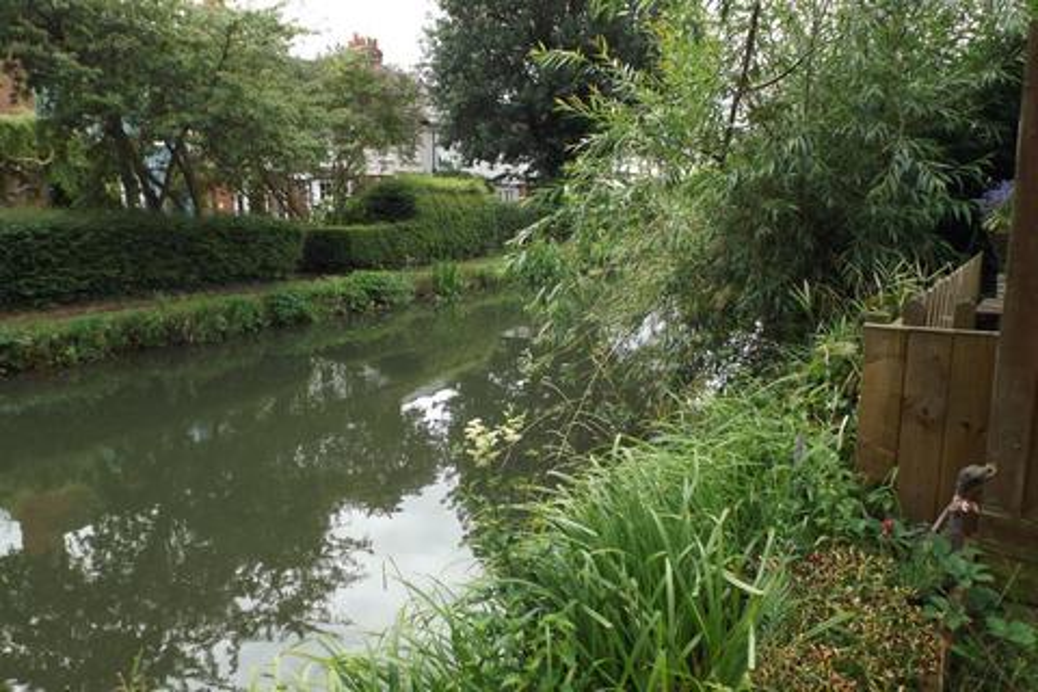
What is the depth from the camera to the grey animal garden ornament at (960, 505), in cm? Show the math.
Edge pixels: (992, 463), (951, 546)
Physical size across the view ≈ 20.2 cm
Apparent size = √((992 − 951)² + (546 − 463)²) = 93 px
Focal length ≈ 770 px
Depth = focal length × physical size ÷ apparent size = 770 × 20.2 ÷ 93 = 167.2 cm
